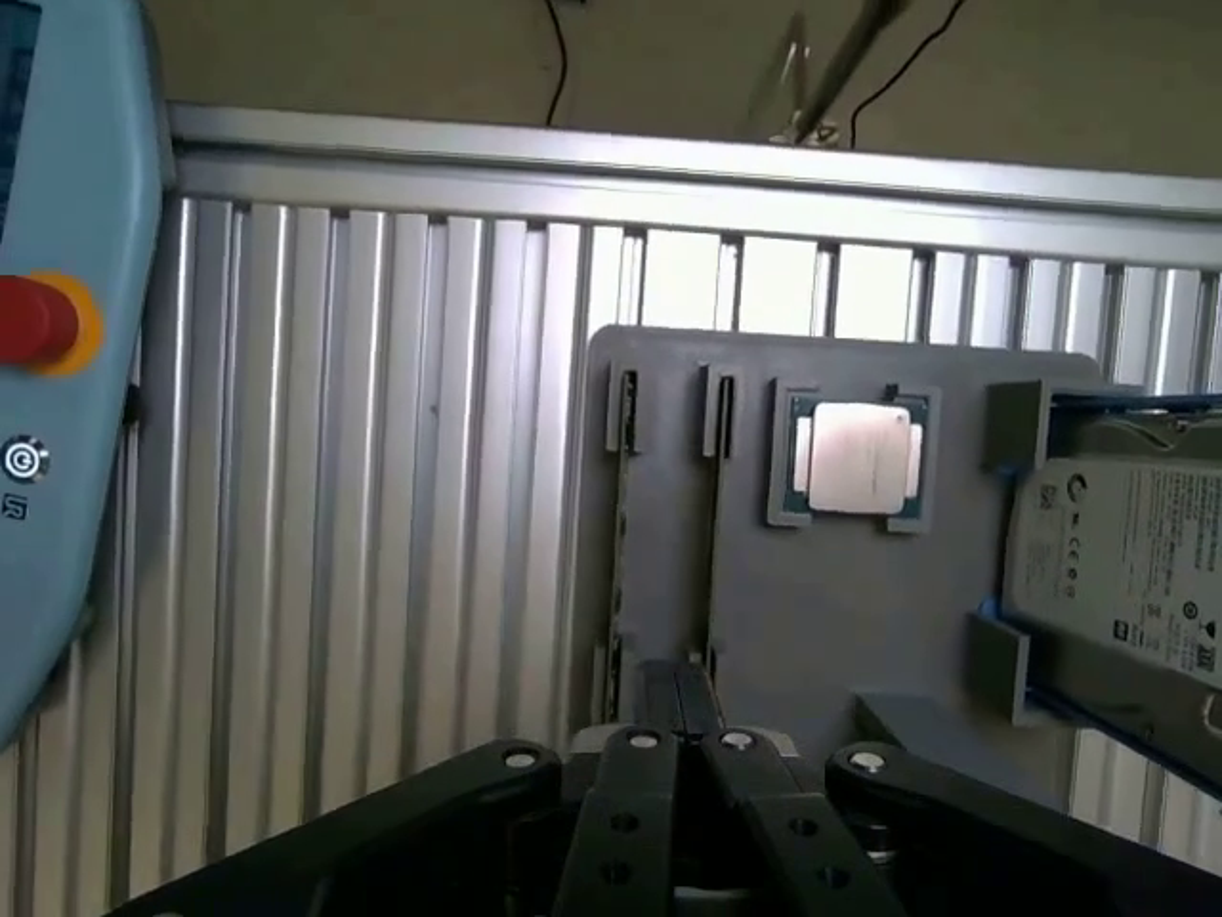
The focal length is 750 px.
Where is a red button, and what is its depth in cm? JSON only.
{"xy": [41, 325], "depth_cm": 24.5}
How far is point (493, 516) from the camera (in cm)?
31.1
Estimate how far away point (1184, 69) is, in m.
1.19
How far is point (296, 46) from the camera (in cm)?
114.2
